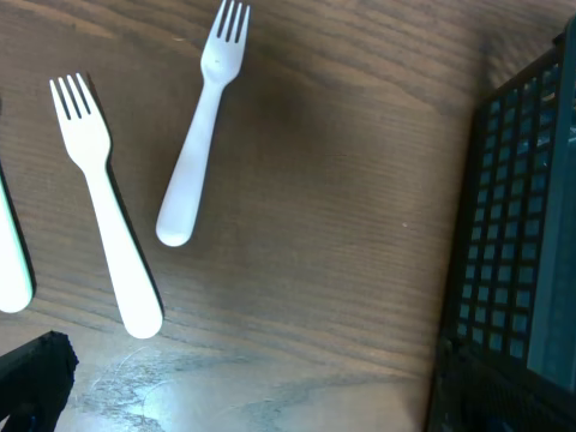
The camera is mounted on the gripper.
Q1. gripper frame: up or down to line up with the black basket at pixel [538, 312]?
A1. Down

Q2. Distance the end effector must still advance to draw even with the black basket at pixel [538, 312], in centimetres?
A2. 7.1 centimetres

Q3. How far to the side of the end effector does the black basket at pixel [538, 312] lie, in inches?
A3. Right 5.3 inches

